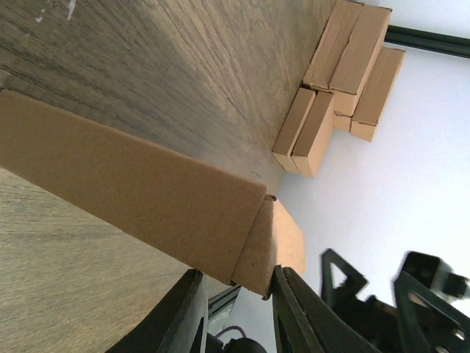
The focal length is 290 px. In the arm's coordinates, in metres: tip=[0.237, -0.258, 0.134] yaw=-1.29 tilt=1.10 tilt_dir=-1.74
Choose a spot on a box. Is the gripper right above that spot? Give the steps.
Box: pixel (198, 212)
Where the gripper would land: (6, 154)
Error right in the image ≈ 0.006 m
Error up in the image ≈ 0.020 m (as if seen from straight overhead; perspective puts the point's pixel below the landing spot)
Image right, in the arm's axes = (cos(yaw), sin(yaw)) = (cos(-1.29), sin(-1.29)) = (0.277, -0.961)
Image up, in the arm's axes = (-sin(yaw), cos(yaw)) = (0.961, 0.277)
Move = error right * image right + error up * image up = 0.006 * (0.277, -0.961) + 0.020 * (0.961, 0.277) = (0.021, 0.000) m
Goal = tip + move = (0.237, -0.258) + (0.021, 0.000) = (0.258, -0.258) m
Length of the move = sqrt(0.021^2 + 0.000^2) = 0.021 m
Lined up (within 0.02 m)? 0.021 >= 0.02, so no
